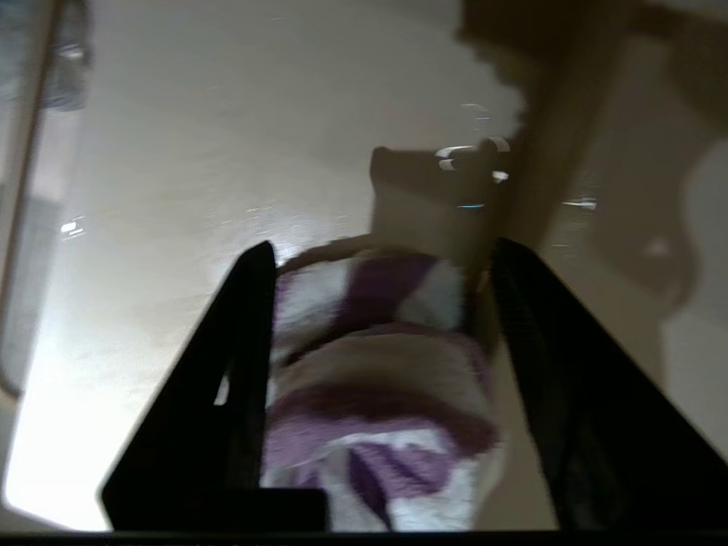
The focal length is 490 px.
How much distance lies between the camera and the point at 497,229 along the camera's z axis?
0.826ft

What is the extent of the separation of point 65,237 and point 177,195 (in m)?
0.071

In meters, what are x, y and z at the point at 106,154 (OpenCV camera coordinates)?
(-0.139, -0.064, 0.260)

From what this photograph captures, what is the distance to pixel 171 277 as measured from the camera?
0.265 meters

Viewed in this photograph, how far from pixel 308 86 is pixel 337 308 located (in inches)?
4.67

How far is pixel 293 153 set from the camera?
0.254m

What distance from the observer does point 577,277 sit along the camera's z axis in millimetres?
242

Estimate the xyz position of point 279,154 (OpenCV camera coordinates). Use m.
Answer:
(-0.044, -0.062, 0.255)

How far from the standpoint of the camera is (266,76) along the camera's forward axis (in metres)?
0.250

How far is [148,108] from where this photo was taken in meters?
0.255

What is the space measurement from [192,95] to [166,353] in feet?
0.459

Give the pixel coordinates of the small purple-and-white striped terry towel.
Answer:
[377,379]

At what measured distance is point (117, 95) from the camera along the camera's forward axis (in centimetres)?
25.5

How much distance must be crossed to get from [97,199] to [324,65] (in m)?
0.142

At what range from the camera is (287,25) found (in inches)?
9.70
